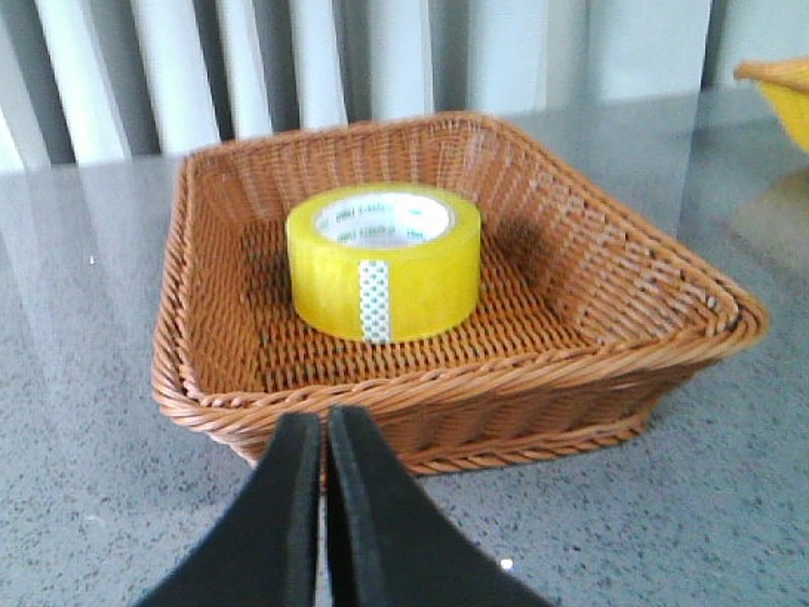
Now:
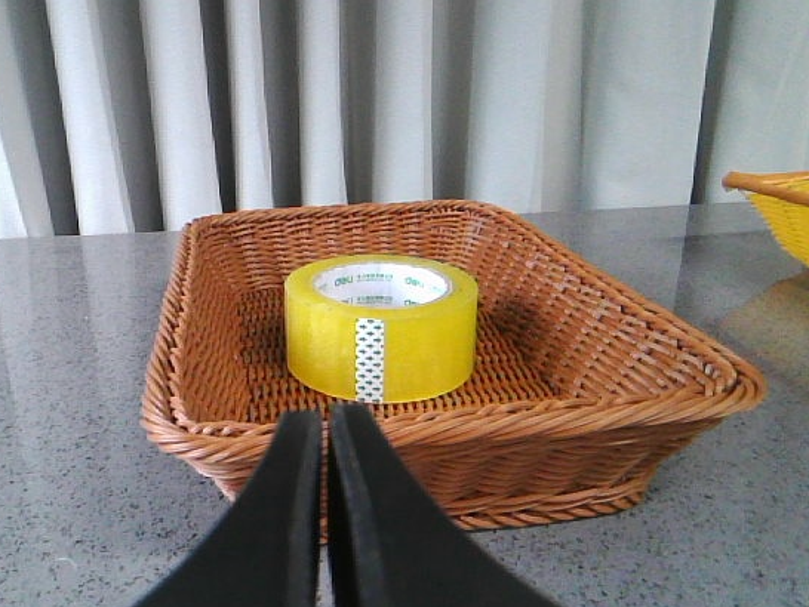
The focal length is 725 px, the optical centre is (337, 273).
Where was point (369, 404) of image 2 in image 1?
[376, 347]
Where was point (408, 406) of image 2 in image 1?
[414, 344]
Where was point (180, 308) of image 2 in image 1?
[182, 262]
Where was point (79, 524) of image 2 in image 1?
[103, 482]
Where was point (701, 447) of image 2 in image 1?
[704, 374]
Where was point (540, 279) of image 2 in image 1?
[543, 200]
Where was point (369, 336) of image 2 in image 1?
[372, 279]
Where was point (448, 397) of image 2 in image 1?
[453, 331]
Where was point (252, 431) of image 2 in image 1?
[261, 401]
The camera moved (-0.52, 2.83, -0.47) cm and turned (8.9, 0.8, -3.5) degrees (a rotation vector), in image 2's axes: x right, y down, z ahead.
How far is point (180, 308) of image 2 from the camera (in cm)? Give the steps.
Match in image 1: (182, 262)
Lens distortion: small
Without the rotation = (182, 262) rotated by (-8.9, -0.8, 3.5) degrees = (167, 365)
Shift in y = 365 - 308 = 57 px
Pixels from centre = 365 - 273 = 92 px
Depth = (focal length * move down - pixels from centre * move ahead) / shift = (725 * 2.83 - 92 * (-0.47)) / 57 = (2051.75 - (-43.24)) / 57 = 2094.99 / 57 = 36.8 cm
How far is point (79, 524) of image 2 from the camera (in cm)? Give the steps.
Match in image 1: (103, 482)
Lens distortion: small
Without the rotation = (103, 482) rotated by (-8.9, -0.8, 3.5) degrees = (61, 596)
Shift in y = 596 - 524 = 72 px
Pixels from centre = 596 - 273 = 323 px
Depth = (focal length * move down - pixels from centre * move ahead) / shift = (725 * 2.83 - 323 * (-0.47)) / 72 = (2051.75 - (-151.81)) / 72 = 2203.56 / 72 = 30.6 cm
